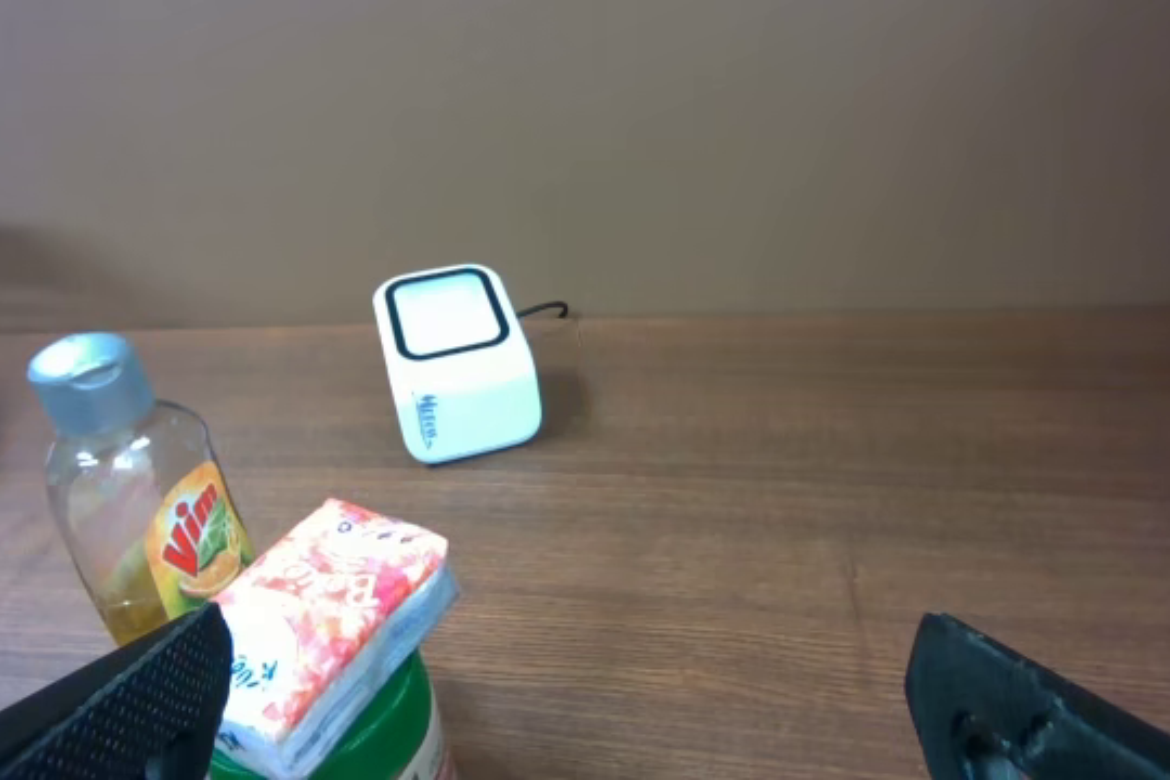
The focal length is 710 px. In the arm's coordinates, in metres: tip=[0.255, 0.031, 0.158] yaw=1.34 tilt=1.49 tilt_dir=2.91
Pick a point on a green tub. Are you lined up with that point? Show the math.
Green tub: pixel (399, 716)
Going straight down, the gripper lands: below the picture
Error right in the picture: about -0.054 m
Error up in the picture: about 0.060 m
Picture right, in the arm's axes = (cos(yaw), sin(yaw)) = (cos(1.34), sin(1.34)) = (0.229, 0.973)
Picture up, in the arm's axes = (-sin(yaw), cos(yaw)) = (-0.973, 0.229)
Move = error right * picture right + error up * picture up = -0.054 * (0.229, 0.973) + 0.060 * (-0.973, 0.229) = (-0.071, -0.039) m
Goal = tip + move = (0.255, 0.031) + (-0.071, -0.039) = (0.184, -0.008) m
Distance to move = sqrt((-0.071)^2 + (-0.039)^2) = 0.081 m
Lined up (within 0.02 m)? 0.081 >= 0.02, so no
